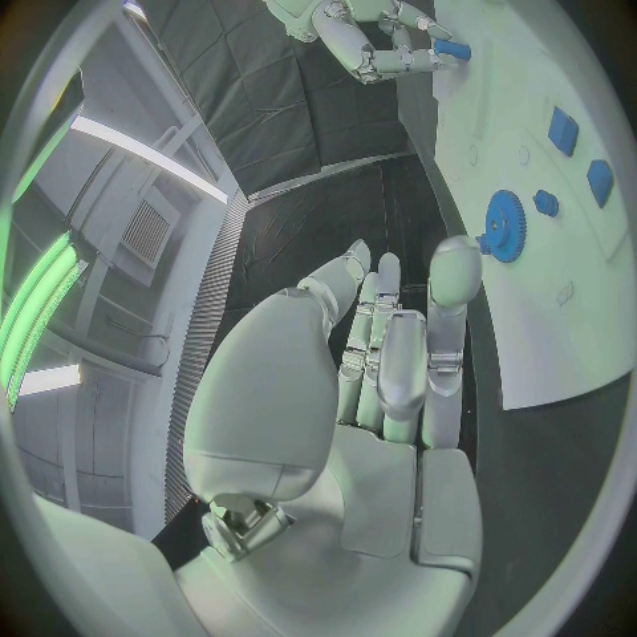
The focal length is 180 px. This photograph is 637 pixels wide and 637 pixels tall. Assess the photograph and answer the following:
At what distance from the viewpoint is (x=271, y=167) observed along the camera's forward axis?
1.076m

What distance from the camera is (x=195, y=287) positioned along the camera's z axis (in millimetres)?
1242

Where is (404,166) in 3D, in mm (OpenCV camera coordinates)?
(501, -753, 888)

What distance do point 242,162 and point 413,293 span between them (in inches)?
50.05

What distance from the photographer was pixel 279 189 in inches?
49.43

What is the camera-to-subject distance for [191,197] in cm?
177.3

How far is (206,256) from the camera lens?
4.362ft

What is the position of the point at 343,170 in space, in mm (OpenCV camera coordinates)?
(141, -810, 1059)

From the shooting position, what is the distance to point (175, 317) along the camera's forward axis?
1.215 m

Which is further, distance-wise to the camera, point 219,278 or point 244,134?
point 219,278

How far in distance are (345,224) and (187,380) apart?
125.0 centimetres

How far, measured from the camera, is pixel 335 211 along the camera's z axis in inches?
37.62

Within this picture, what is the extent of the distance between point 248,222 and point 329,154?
0.719m

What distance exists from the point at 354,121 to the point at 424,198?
0.542 metres

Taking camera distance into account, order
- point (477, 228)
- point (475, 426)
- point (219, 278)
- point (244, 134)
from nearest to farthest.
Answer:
point (477, 228) < point (475, 426) < point (244, 134) < point (219, 278)

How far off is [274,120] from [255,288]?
823 millimetres

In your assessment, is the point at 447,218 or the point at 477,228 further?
the point at 447,218

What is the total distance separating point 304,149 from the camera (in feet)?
3.183

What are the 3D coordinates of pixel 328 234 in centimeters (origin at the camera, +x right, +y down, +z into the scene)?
(3.3, -36.6, 92.0)

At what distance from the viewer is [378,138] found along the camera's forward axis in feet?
2.885

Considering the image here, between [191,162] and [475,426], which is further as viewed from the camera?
[191,162]

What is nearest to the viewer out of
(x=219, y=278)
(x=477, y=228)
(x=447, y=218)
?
(x=477, y=228)

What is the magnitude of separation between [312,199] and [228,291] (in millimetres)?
719
